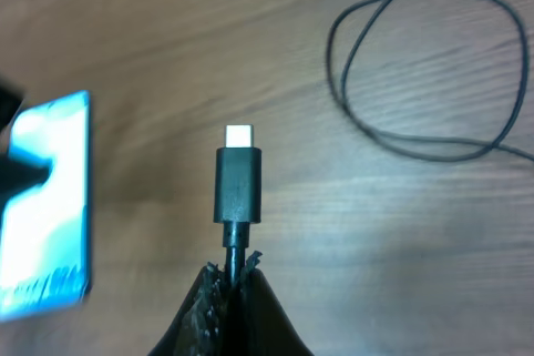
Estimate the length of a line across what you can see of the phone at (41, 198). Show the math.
True size ≈ 15.8 cm
Endpoints: (41, 105), (41, 312)
Size in pixels = 312 - 105 = 207 px
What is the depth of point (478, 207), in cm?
33.5
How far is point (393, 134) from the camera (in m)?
0.370
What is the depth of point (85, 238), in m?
0.240
